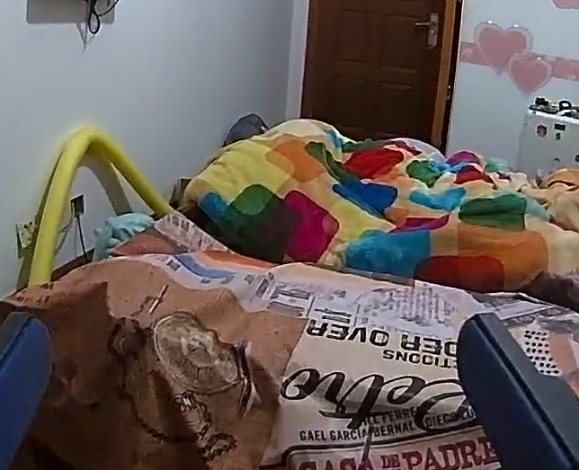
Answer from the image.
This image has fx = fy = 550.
<question>How far is the surface at (237, 243) to the surface at (164, 115)?
[a] 0.24 meters [b] 0.11 meters [c] 1.07 meters [d] 0.51 meters</question>
<answer>[c] 1.07 meters</answer>
<question>In this picture, how far from the camera is the surface at (464, 290)?
[a] 0.99 meters [b] 0.57 meters</question>
<answer>[a] 0.99 meters</answer>
<question>how far away is the surface at (525, 39) from the camera in this shot
[a] 1.42 meters [b] 3.85 meters [c] 6.35 meters [d] 2.34 meters</question>
<answer>[d] 2.34 meters</answer>
<question>Let me check the distance from the surface at (525, 39) to the surface at (308, 188).
[a] 3.56 meters [b] 7.23 meters [c] 1.75 meters</question>
<answer>[c] 1.75 meters</answer>
<question>For this image, determine the depth of the surface at (302, 194).
[a] 1.95 meters [b] 1.21 meters</question>
<answer>[b] 1.21 meters</answer>
<question>How far is the surface at (291, 206) from where the picture was taken?
[a] 1.19 meters [b] 0.31 meters [c] 0.60 meters</question>
<answer>[a] 1.19 meters</answer>
